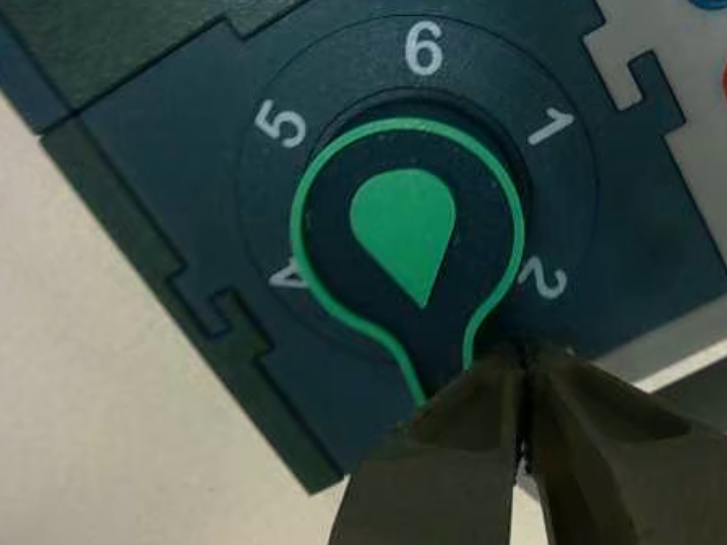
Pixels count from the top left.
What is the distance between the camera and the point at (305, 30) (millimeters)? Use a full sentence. The picture puts the point at (305, 30) at a depth of 131 mm.
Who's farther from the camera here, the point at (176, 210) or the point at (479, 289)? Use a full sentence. Of the point at (176, 210) and the point at (479, 289), the more remote from the camera is the point at (176, 210).
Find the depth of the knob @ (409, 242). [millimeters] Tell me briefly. The knob @ (409, 242) is at a depth of 121 mm.
